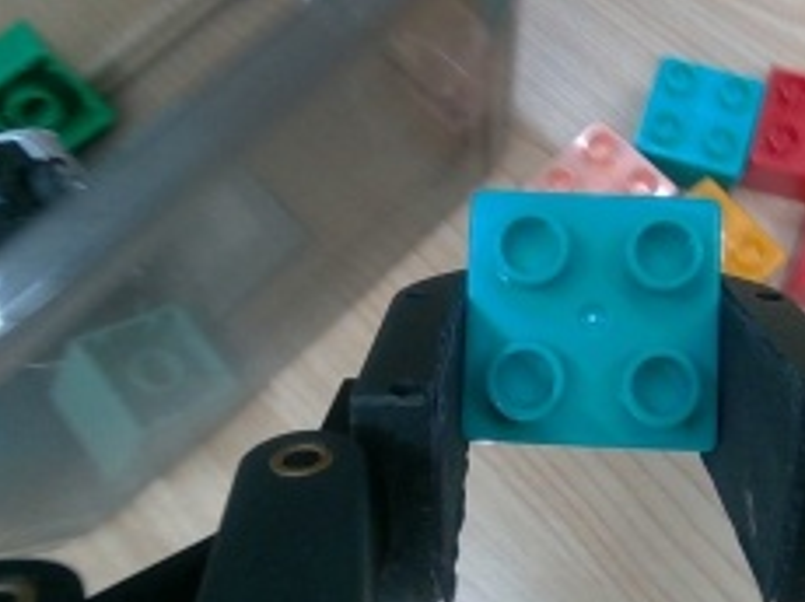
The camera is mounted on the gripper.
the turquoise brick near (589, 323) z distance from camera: 0.099 m
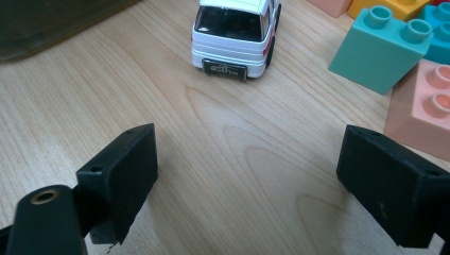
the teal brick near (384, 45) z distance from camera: 0.101 m
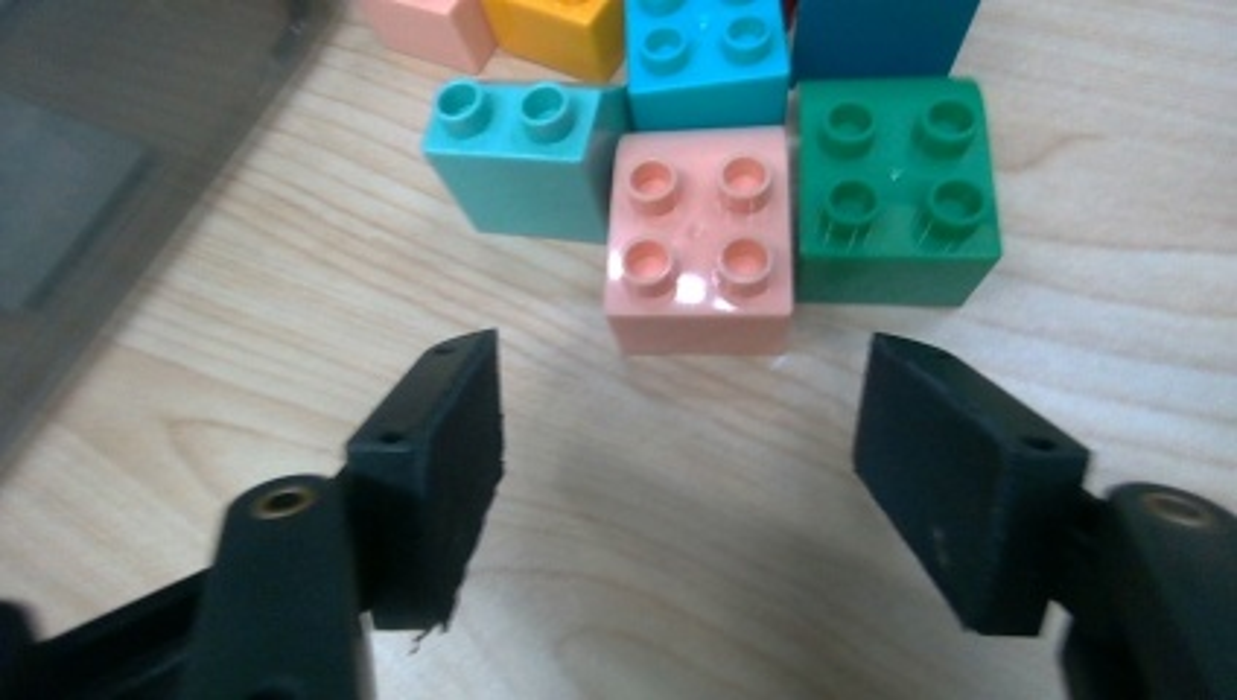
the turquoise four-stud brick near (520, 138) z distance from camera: 0.113 m
